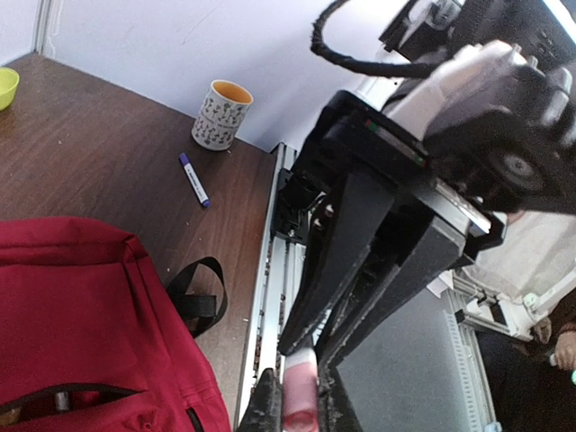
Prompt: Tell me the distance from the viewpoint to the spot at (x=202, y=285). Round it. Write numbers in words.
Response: Thirty-eight centimetres.

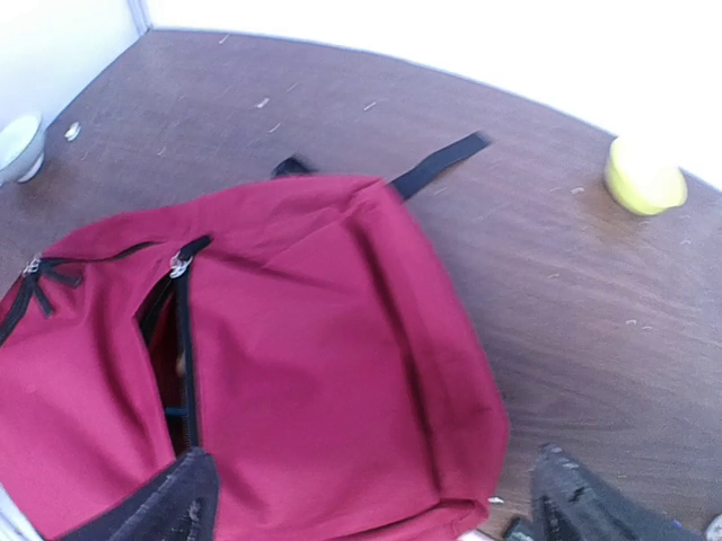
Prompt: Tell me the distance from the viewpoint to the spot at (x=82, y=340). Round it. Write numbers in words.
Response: Twenty-four centimetres.

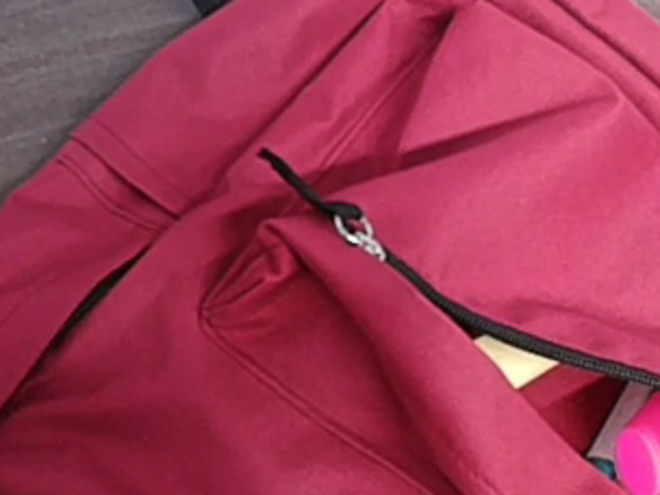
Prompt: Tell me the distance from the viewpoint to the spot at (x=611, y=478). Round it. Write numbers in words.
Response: Twenty-one centimetres.

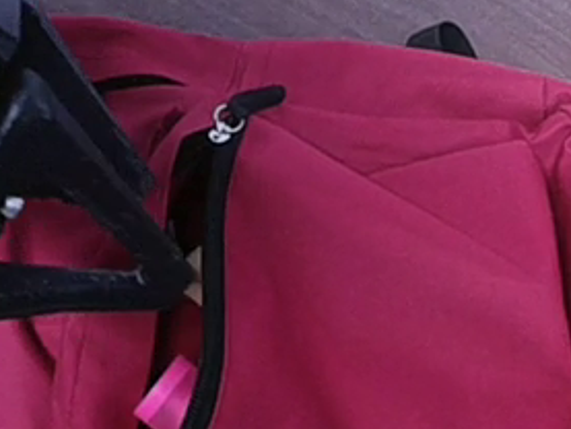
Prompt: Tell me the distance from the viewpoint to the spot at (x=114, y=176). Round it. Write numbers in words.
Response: Sixteen centimetres.

